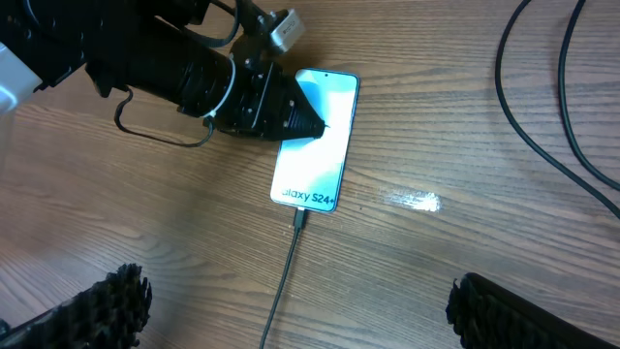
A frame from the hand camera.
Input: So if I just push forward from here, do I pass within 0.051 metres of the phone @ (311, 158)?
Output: nope
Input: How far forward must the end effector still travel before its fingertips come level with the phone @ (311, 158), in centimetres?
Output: 26.8
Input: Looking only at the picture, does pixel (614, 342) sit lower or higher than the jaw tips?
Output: lower
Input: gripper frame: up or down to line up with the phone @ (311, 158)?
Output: down
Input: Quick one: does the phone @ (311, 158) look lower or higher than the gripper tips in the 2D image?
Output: higher
